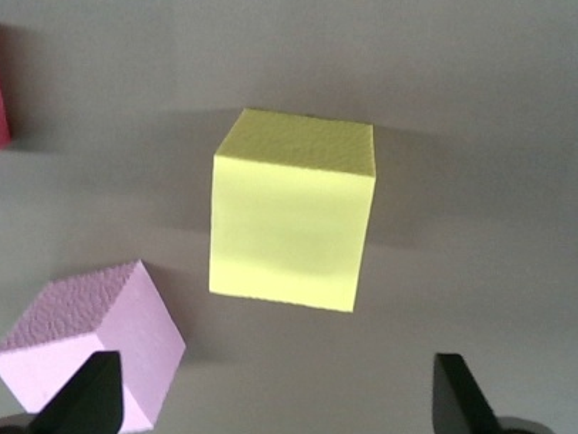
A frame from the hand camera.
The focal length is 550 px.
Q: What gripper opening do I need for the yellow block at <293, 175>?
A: 6.0 centimeters
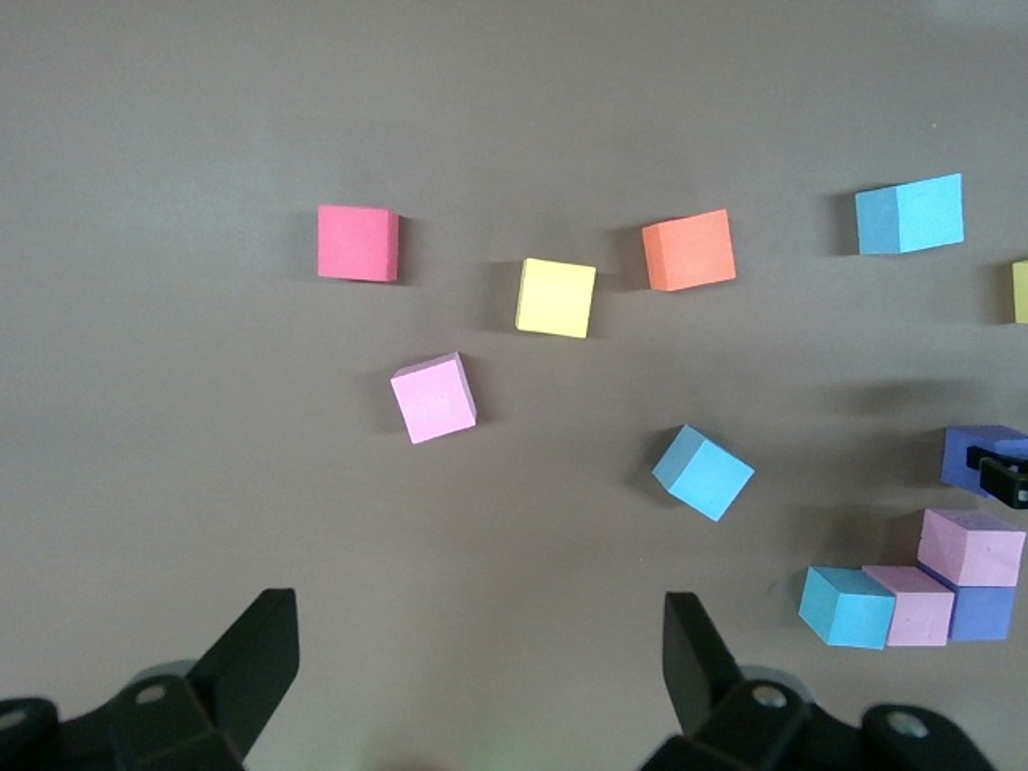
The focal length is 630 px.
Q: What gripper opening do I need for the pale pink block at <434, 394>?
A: 6.3 centimeters
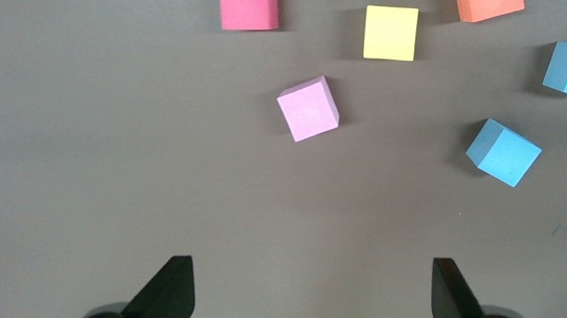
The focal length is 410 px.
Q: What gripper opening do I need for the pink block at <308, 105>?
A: 6.4 centimeters
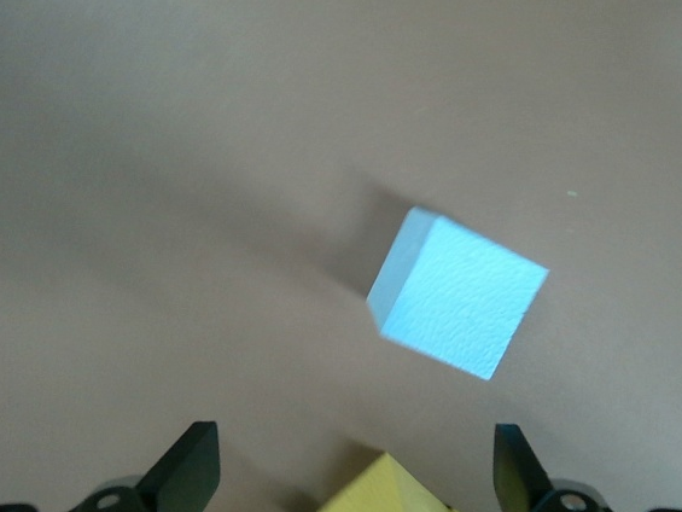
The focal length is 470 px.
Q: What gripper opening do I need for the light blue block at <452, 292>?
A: 7.7 centimeters
